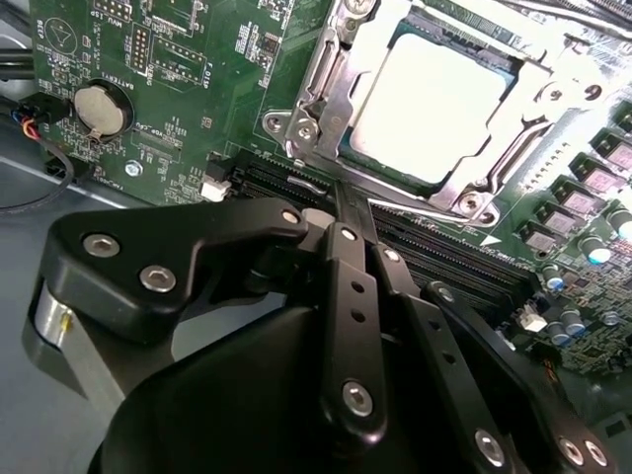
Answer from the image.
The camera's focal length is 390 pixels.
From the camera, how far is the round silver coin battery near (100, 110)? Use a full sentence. In camera coordinates, the round silver coin battery near (100, 110) has a depth of 15.3 centimetres.
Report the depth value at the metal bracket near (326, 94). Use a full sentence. The depth of the metal bracket near (326, 94) is 13.7 centimetres.
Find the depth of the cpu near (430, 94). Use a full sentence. The distance between the lens and the cpu near (430, 94) is 12.9 centimetres.
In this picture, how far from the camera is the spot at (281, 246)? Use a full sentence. In this image, the depth of the spot at (281, 246) is roughly 11.1 centimetres.
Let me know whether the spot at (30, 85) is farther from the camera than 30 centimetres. No.
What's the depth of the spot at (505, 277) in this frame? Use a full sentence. The spot at (505, 277) is at a depth of 17.6 centimetres.
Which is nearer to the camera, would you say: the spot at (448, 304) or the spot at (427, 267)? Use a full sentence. In the depth comparison of the spot at (448, 304) and the spot at (427, 267), the closer one is the spot at (448, 304).
